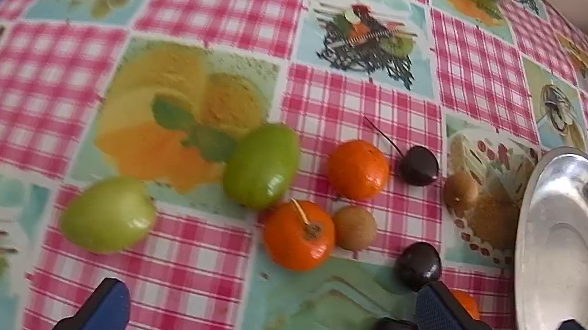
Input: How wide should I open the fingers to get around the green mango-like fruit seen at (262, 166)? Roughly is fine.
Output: about 3cm
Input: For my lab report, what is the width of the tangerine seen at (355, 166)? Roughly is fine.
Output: about 3cm
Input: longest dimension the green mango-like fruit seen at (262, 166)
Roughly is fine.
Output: about 5cm
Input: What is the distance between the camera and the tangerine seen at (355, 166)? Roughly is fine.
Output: about 18cm
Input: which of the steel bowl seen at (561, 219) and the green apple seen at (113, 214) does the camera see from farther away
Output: the steel bowl
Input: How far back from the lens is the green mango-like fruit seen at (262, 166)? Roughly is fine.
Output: about 18cm
